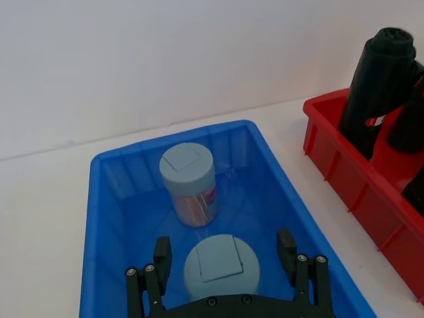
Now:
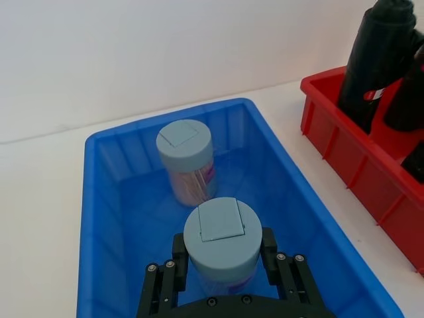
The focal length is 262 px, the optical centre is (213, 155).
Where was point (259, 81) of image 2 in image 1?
[263, 99]
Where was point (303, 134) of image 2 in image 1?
[306, 154]
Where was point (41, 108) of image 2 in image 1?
[49, 124]
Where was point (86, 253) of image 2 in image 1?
[88, 277]
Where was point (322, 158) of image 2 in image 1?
[324, 179]
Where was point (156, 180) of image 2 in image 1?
[158, 199]
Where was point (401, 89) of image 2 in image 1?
[403, 112]
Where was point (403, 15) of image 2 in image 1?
[403, 48]
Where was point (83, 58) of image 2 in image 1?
[91, 78]
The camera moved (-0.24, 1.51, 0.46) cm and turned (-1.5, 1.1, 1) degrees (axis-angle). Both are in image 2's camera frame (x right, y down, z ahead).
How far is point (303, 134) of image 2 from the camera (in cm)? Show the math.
Match in image 1: (306, 154)
Lens distortion: small
Corrected for the turn = (306, 154) rotated by (1.5, -1.1, -1) degrees = (300, 146)
Parallax in y = 146 − 134 = 12 px
Pixels from centre = 146 − 155 = -9 px
Depth = (focal length × move down − pixels from centre × move ahead) / parallax = (262 × 1.51 − (-9) × 0.46) / 12 = (395.62 − (-4.14)) / 12 = 399.76 / 12 = 33.3 cm
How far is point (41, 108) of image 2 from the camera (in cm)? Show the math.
Match in image 1: (49, 124)
Lens distortion: small
Corrected for the turn = (49, 124) rotated by (1.5, -1.1, -1) degrees = (41, 120)
Parallax in y = 120 − 108 = 12 px
Pixels from centre = 120 − 155 = -35 px
Depth = (focal length × move down − pixels from centre × move ahead) / parallax = (262 × 1.51 − (-35) × 0.46) / 12 = (395.62 − (-16.1)) / 12 = 411.72 / 12 = 34.3 cm
